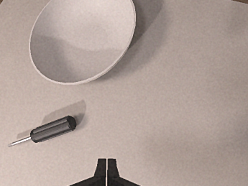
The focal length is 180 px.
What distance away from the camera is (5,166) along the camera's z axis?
0.955 ft

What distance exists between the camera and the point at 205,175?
8.82 inches

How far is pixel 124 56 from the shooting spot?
0.301 m

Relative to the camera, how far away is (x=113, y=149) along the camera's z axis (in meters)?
0.258

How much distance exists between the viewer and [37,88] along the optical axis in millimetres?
325

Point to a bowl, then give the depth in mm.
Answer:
(82,32), 333 mm

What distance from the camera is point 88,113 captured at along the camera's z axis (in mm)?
285

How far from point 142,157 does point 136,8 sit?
0.253 m

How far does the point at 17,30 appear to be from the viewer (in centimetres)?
38.6

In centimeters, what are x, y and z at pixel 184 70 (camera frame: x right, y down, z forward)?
(8.8, -3.2, 27.1)

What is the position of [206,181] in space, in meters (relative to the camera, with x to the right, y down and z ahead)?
(0.101, 0.110, 0.222)

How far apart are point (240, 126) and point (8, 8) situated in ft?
1.737

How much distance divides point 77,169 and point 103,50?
201 mm

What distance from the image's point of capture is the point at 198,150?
0.234m

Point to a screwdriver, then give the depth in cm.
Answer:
(49, 131), 26.5 cm

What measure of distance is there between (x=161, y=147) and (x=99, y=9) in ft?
0.861
